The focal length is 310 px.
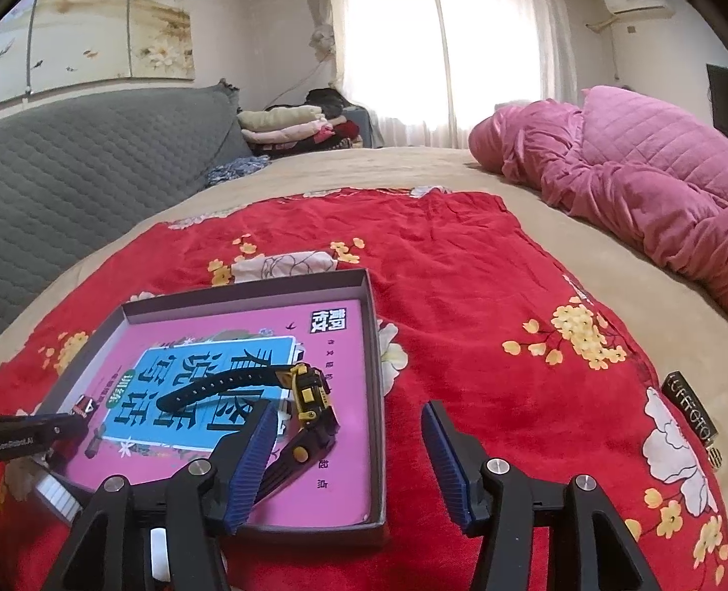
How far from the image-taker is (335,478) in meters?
0.146

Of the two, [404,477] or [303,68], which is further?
[303,68]

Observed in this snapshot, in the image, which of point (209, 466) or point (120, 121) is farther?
point (120, 121)

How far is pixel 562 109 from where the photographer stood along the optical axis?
2.150ft

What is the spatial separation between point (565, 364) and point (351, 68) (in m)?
2.881

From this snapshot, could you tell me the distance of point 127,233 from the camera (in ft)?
2.541

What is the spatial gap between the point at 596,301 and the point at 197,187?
1.451 m

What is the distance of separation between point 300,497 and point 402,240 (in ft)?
1.178

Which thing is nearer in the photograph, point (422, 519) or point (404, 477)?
point (422, 519)

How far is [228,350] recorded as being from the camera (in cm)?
25.0

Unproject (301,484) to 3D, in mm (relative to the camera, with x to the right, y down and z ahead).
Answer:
(-33, 102, 143)

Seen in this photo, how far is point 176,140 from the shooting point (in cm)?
106.3

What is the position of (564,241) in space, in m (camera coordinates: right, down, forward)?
(0.335, -0.099, 0.440)

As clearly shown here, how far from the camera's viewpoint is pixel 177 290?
36.7cm

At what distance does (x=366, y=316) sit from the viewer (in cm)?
26.1

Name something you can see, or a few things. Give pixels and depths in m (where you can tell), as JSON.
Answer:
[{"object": "red cloth", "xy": [458, 281], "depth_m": 0.322}, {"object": "book", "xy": [327, 463], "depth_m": 0.154}, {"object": "pink quilt", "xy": [634, 181]}]

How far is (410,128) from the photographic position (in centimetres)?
246.8

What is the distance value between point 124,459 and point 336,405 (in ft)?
0.543
